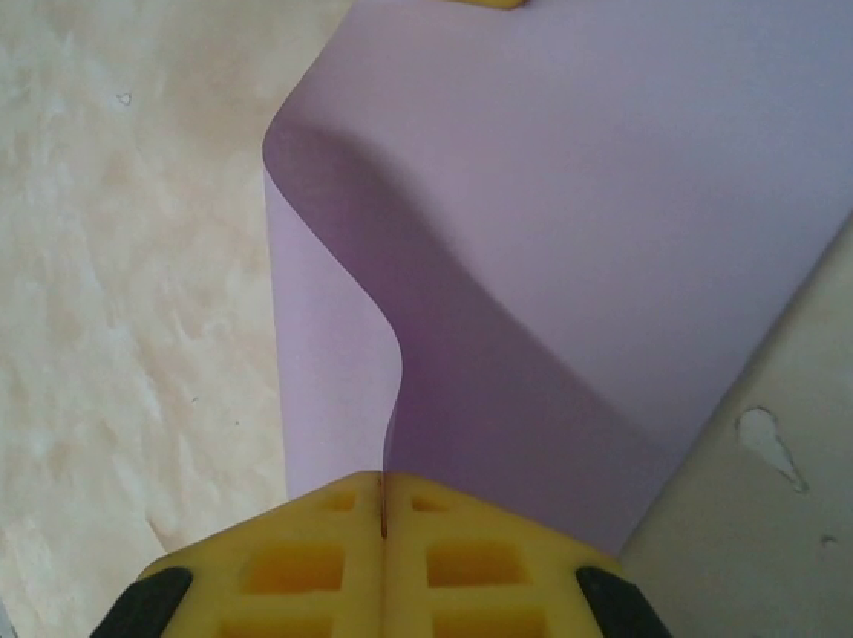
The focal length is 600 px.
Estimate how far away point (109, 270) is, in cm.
18.0
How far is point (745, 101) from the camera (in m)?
0.088
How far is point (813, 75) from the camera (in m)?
0.083
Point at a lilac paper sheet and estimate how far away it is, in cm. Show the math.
Location: (549, 213)
Edge pixels: (270, 227), (839, 227)
Size in pixels = 839 - 270 = 569 px
Actual size ≈ 10.7 cm
Distance = focal length · actual size / size in pixels = 600 · 10.7 / 569 = 11.3 cm
